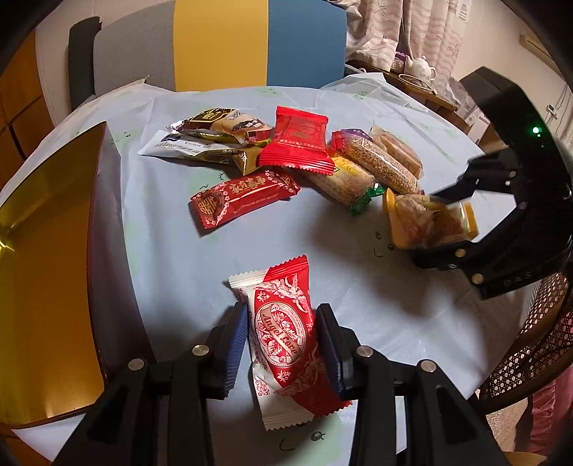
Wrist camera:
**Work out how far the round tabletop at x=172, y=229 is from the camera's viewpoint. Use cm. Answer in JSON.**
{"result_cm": 15.0}

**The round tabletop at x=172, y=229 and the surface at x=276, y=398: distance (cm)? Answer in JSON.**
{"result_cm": 13.3}

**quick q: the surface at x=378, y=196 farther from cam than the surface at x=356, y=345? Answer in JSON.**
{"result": true}

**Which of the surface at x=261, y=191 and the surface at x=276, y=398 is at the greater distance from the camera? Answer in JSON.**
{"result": "surface at x=261, y=191"}

